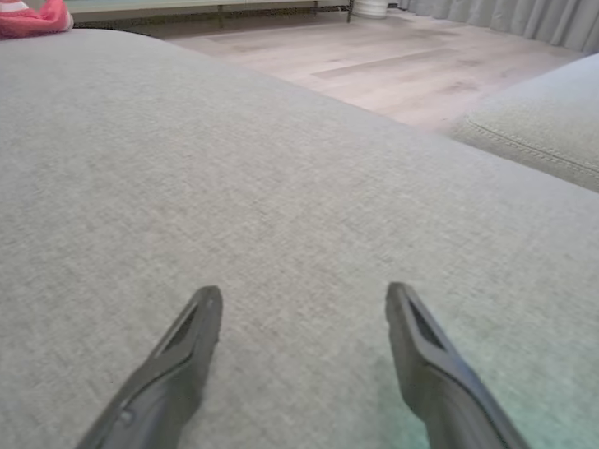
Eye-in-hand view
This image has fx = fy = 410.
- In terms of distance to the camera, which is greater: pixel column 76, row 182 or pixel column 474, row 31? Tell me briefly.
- My answer is pixel column 474, row 31.
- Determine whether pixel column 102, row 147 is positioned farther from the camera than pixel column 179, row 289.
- yes
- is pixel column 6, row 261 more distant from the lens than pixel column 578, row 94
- no
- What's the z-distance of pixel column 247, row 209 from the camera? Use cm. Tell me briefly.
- Pixel column 247, row 209 sits about 15.7 cm away.
